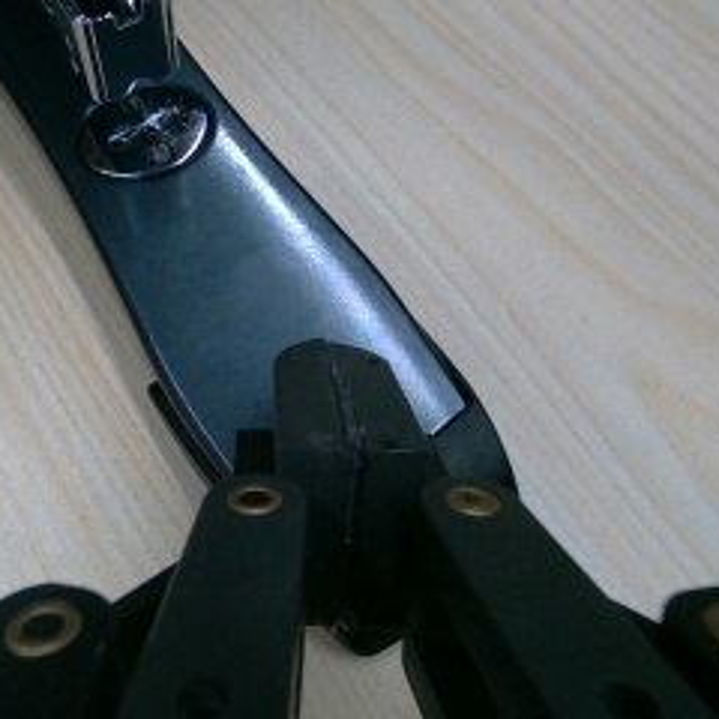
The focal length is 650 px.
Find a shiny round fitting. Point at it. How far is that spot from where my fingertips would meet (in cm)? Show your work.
Where the fingertips would meet: pixel (320, 397), depth: about 11.2 cm
Shiny round fitting: pixel (145, 133), depth: about 13.4 cm
Ahead = object depth - fingertip depth = 13.4 - 11.2 = 2.2 cm
Right of the fingertips: about -3.4 cm
Down from the fingertips: about -5.3 cm
Total distance = sqrt(ahead^2 + right^2 + down^2) = sqrt(2.2^2 + (-3.4)^2 + (-5.3)^2) = 6.7 cm
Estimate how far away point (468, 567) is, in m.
0.062
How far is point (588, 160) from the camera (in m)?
0.156
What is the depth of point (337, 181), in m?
0.151
